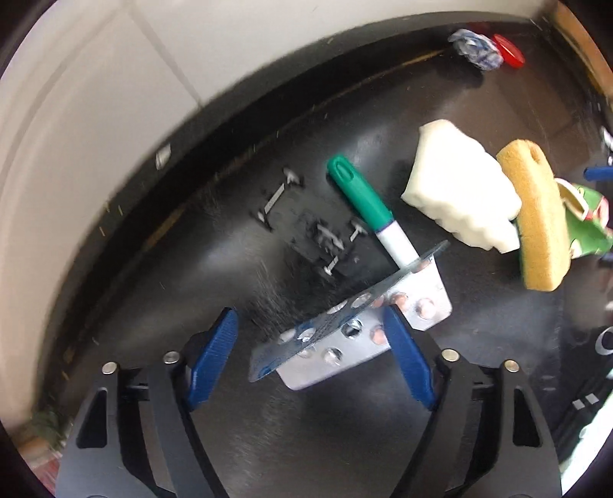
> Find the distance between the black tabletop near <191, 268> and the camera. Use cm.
The camera is 13.7 cm from the black tabletop near <191, 268>.
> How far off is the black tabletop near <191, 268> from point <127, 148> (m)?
Approximately 0.085 m.
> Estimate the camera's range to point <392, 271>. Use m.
About 0.134 m.
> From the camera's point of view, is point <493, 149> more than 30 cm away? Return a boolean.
false
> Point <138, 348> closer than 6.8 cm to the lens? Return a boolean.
false
